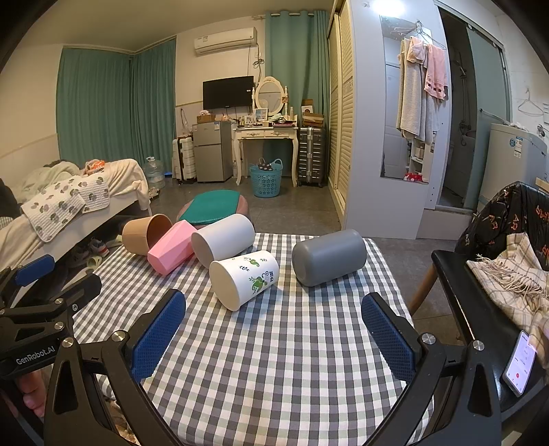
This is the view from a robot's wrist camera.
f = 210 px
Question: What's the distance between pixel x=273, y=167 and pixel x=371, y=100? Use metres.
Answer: Best guess: 1.315 m.

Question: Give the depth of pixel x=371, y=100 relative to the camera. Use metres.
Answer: About 0.989 m from the camera.

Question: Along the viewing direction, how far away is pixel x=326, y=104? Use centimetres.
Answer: Looks like 229.4 cm.

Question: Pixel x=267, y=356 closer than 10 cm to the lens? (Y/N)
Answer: N.

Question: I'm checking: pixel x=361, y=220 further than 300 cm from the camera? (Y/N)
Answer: N.

